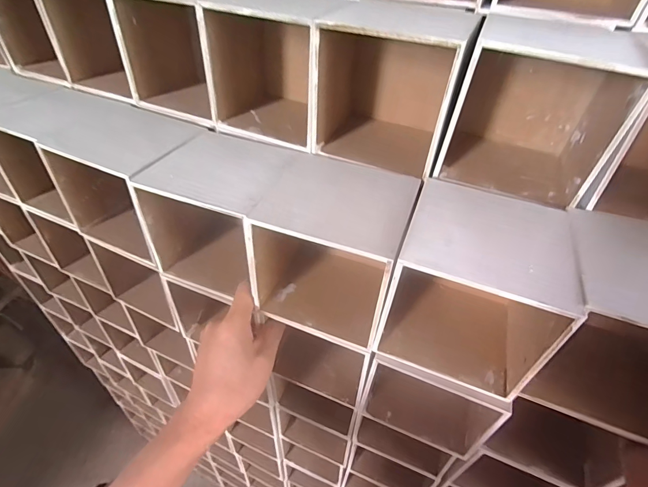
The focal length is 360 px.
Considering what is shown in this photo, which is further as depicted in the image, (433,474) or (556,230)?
(433,474)

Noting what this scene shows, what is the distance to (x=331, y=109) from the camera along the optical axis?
35.7 cm

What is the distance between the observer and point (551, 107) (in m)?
0.34

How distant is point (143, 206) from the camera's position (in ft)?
1.03

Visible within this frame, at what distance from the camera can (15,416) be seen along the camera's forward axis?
1.40 metres

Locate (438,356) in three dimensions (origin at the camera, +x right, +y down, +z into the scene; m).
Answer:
(0.097, 0.094, 0.305)

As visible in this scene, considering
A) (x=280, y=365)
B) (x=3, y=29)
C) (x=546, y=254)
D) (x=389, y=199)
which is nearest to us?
(x=546, y=254)

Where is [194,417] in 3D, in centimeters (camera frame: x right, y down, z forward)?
(-10.5, 14.1, 29.5)

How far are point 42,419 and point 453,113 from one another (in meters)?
1.86

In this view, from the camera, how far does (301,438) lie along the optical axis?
57.8 centimetres

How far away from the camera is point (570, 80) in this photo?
31.5 centimetres

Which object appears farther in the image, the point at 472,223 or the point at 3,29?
the point at 3,29

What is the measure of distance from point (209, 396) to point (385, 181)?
23.1 centimetres

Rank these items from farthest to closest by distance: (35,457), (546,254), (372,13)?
1. (35,457)
2. (372,13)
3. (546,254)

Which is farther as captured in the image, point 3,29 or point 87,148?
point 3,29

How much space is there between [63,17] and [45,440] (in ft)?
5.50

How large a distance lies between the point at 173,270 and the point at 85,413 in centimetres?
156.9

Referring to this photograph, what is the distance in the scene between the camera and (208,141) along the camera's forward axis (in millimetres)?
358

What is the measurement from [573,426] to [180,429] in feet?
1.22

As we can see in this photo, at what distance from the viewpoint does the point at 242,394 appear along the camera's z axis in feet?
1.00

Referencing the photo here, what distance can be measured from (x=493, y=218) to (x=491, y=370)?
12.6 centimetres

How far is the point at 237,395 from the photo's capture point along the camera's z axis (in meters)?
0.30

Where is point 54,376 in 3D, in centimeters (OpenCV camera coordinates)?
(-108.3, 53.6, 145.9)
